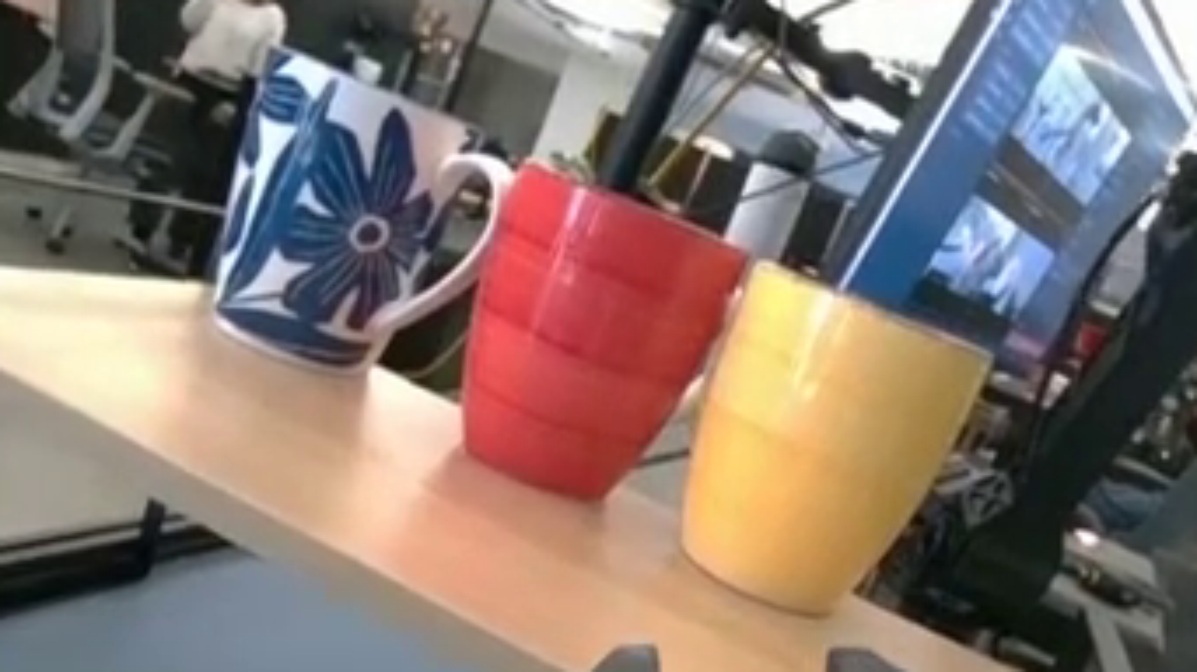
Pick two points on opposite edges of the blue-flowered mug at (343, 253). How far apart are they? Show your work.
Real span ≈ 10.7 cm
Edge pixels: (307, 362), (396, 97)
Span in pixels = √((396 − 307)² + (362 − 97)²) = 280 px
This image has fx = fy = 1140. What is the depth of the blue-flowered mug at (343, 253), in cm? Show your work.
Distance = focal length × real span ÷ span in pixels = 1140 × 10.7 ÷ 280 = 43.6 cm
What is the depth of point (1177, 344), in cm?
63.9
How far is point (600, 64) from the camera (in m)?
4.07
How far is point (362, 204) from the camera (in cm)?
42.3
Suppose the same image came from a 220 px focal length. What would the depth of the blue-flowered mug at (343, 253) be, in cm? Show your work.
Distance = focal length × real span ÷ span in pixels = 220 × 10.7 ÷ 280 = 8.4 cm
